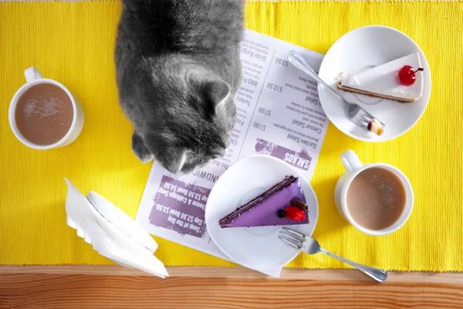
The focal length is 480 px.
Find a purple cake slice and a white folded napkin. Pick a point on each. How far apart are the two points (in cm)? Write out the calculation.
Purple cake slice: at (269, 207), depth ≈ 67.8 cm
White folded napkin: at (112, 232), depth ≈ 57.4 cm
Difference across the image ≈ 19.5 cm
Depth difference = 67.8 − 57.4 = 10.4 cm
Distance = √(difference across the image² + depth difference²) = √(19.5² + 10.4²) = 22.1 cm
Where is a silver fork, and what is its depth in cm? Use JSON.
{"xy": [316, 249], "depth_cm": 67.6}
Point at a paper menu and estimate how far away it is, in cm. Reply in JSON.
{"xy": [254, 132], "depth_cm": 70.6}
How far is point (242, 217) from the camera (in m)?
0.675
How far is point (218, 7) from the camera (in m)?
0.623
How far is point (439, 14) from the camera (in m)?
0.703
